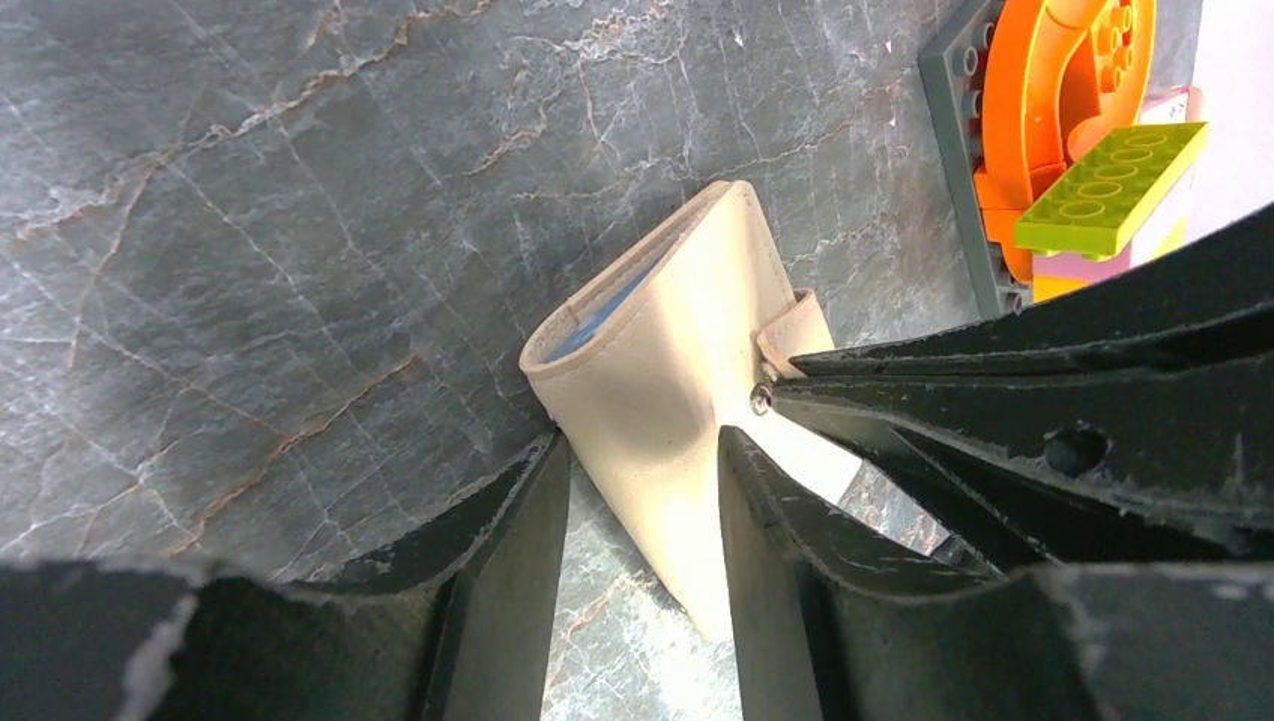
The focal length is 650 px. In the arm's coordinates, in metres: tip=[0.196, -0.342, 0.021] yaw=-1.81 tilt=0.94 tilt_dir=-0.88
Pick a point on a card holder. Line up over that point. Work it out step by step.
Card holder: at (661, 361)
Where the gripper would land: (638, 443)
Offset right in the picture ≈ 0.004 m
Offset up in the picture ≈ 0.019 m
Picture right, in the arm's axes = (cos(yaw), sin(yaw)) = (cos(-1.81), sin(-1.81)) = (-0.237, -0.972)
Picture up, in the arm's axes = (-sin(yaw), cos(yaw)) = (0.972, -0.237)
Move = offset right * picture right + offset up * picture up = 0.004 * (-0.237, -0.972) + 0.019 * (0.972, -0.237) = (0.018, -0.008) m
Goal = tip + move = (0.196, -0.342) + (0.018, -0.008) = (0.214, -0.350) m
Length of the move = sqrt(0.018^2 + (-0.008)^2) = 0.01970 m
Lined up already (within 0.02 m)? 0.01970 < 0.02, so yes
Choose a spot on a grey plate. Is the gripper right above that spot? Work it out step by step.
Grey plate: at (959, 143)
Where the gripper would land: (638, 443)
Offset right in the picture ≈ 0.155 m
Offset up in the picture ≈ 0.082 m
Picture right, in the arm's axes = (cos(yaw), sin(yaw)) = (cos(-1.81), sin(-1.81)) = (-0.237, -0.972)
Picture up, in the arm's axes = (-sin(yaw), cos(yaw)) = (0.972, -0.237)
Move = offset right * picture right + offset up * picture up = 0.155 * (-0.237, -0.972) + 0.082 * (0.972, -0.237) = (0.043, -0.170) m
Goal = tip + move = (0.196, -0.342) + (0.043, -0.170) = (0.239, -0.512) m
Length of the move = sqrt(0.043^2 + (-0.170)^2) = 0.175 m
Lined up (within 0.02 m)? 0.175 >= 0.02, so no
